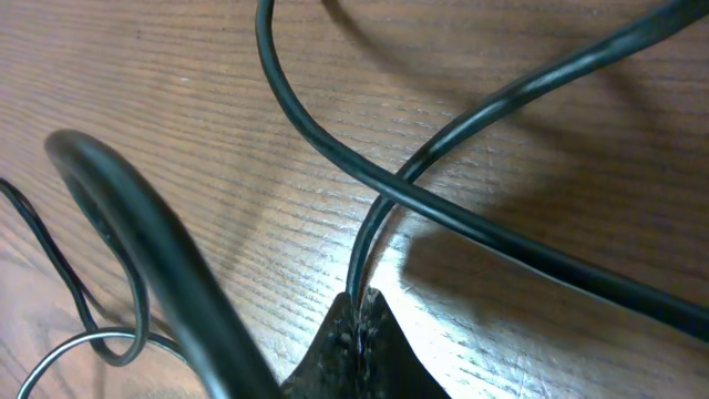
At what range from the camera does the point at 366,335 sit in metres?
0.076

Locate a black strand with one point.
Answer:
(504, 102)

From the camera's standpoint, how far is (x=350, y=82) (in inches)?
4.63

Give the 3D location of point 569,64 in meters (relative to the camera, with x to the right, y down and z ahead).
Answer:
(0.054, -0.033, 0.088)

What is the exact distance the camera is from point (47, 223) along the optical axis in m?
0.212

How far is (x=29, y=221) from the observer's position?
21.6 centimetres

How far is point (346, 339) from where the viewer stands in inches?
2.92

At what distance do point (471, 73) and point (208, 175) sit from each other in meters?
0.108

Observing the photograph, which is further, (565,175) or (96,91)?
(96,91)

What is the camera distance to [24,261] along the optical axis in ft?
0.748

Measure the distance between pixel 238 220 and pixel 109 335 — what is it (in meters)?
0.108

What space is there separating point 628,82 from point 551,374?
0.253 feet

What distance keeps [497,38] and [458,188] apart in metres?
0.042

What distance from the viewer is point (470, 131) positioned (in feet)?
0.327

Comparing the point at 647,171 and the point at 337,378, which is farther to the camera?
the point at 647,171

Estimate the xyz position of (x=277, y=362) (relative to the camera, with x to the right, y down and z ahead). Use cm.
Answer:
(-2.9, 6.4, 13.9)

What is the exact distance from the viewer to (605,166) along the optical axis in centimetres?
8.8

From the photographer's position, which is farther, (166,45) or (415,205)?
(166,45)
